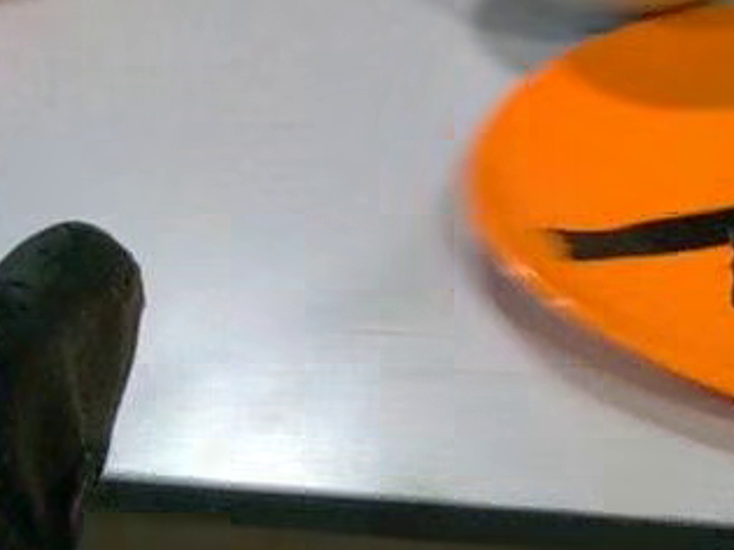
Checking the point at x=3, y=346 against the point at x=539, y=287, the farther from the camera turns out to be the point at x=539, y=287.
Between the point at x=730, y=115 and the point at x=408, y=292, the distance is 0.157 m.
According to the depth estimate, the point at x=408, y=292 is 0.290 m from the camera.
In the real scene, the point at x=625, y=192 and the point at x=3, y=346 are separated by 0.272 m, point to point.
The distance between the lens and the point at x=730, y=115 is 0.356 m.
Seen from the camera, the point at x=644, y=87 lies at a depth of 0.366 m.
